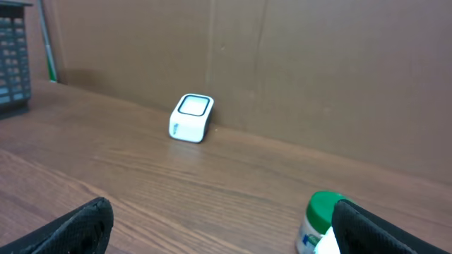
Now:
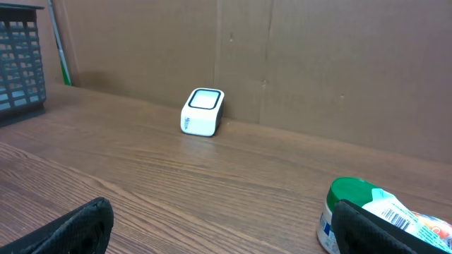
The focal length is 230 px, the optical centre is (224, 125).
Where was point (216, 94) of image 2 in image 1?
[205, 100]
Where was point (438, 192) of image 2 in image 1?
[407, 205]
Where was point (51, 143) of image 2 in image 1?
[36, 144]
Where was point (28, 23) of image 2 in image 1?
[16, 20]
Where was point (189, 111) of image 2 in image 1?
[178, 117]
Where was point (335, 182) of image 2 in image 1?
[315, 195]
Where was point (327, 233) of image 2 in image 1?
[305, 244]
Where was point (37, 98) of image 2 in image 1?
[21, 96]
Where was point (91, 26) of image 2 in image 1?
[81, 24]
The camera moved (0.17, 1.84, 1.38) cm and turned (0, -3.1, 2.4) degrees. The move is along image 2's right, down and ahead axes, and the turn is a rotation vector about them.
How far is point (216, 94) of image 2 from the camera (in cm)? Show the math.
Same point in image 1: (205, 100)
Lens distortion: small
With the camera's turn undone = (205, 100) rotated by (0, 3.1, -2.4) degrees = (216, 101)
Disparity in y = 101 - 94 = 7 px, too small to triangulate
Depth by eye: about 61.2 cm
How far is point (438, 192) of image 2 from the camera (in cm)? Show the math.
Same point in image 1: (407, 205)
Lens distortion: small
With the camera's turn undone = (407, 205) rotated by (0, 3.1, -2.4) degrees = (432, 200)
Disparity in y = 200 - 192 = 8 px, too small to triangulate
Depth by eye: about 41.1 cm
